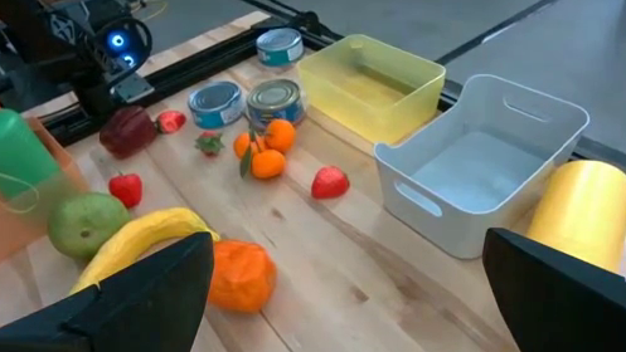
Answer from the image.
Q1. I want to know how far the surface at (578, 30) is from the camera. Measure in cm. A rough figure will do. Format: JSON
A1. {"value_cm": 239}

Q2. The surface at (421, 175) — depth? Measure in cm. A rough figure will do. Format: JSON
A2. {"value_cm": 49}

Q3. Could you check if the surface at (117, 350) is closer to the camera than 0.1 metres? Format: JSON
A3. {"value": true}

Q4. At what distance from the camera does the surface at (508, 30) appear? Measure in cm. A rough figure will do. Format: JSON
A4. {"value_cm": 249}

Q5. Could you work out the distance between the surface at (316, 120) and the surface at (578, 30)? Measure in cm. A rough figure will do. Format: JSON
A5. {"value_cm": 249}

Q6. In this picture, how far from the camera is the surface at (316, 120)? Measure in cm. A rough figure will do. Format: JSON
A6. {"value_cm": 60}

